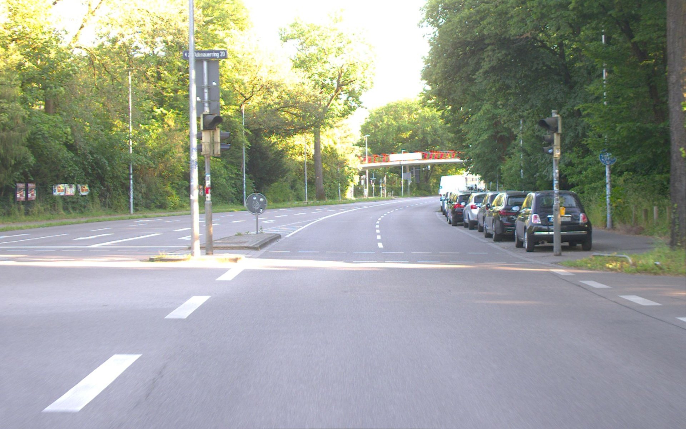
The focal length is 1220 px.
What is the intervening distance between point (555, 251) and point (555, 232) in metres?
1.26

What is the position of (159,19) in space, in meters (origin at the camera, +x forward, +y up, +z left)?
(65.86, 10.20, 9.75)

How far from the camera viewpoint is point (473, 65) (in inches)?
2137

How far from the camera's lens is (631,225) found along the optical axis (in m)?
38.4

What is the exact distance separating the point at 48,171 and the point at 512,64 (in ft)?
77.4

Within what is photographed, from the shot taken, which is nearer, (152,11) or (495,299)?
(495,299)

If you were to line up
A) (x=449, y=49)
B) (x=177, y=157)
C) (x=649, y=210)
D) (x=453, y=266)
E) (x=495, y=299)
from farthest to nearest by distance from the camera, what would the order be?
(x=177, y=157), (x=449, y=49), (x=649, y=210), (x=453, y=266), (x=495, y=299)

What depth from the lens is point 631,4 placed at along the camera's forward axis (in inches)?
1305

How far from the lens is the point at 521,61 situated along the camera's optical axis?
2233 inches

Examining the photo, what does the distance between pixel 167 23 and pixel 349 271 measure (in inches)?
1830

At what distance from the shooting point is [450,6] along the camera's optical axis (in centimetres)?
5126

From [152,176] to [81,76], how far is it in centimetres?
1841

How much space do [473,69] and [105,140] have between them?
76.9 ft

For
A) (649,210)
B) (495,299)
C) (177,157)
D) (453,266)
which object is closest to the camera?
(495,299)

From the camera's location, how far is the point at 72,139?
190ft

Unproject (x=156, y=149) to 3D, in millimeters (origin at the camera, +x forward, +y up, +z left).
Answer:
(74164, 3640, 11167)

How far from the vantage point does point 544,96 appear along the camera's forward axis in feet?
174

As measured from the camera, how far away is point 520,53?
57.2 meters

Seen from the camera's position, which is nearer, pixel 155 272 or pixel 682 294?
pixel 682 294

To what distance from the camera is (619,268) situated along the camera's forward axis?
22822 millimetres

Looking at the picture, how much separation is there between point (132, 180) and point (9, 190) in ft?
40.1

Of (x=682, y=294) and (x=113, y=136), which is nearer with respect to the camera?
(x=682, y=294)

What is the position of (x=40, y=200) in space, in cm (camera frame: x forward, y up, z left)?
(6051, 50, 1484)
